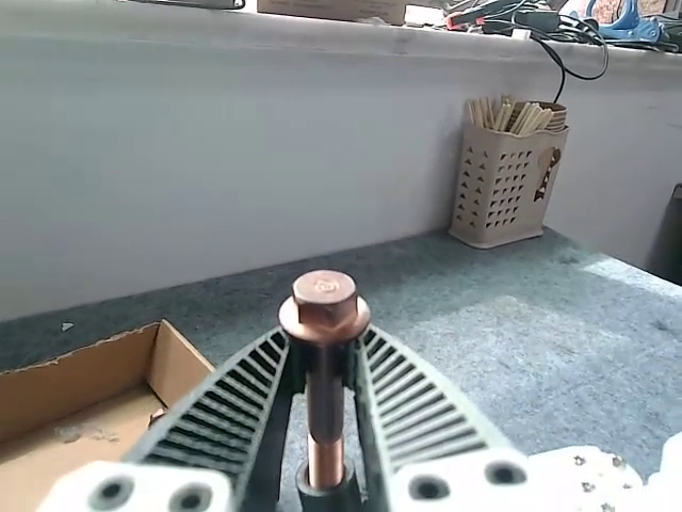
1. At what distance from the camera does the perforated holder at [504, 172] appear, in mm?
624
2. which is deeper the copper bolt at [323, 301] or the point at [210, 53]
point at [210, 53]
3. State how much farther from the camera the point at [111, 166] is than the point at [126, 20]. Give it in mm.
74
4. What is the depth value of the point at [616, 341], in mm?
481
